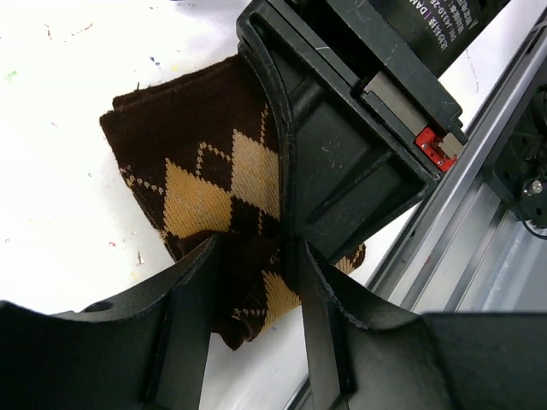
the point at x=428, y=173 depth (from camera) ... 13 centimeters
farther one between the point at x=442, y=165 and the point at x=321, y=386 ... the point at x=442, y=165
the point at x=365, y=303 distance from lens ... 8 centimeters
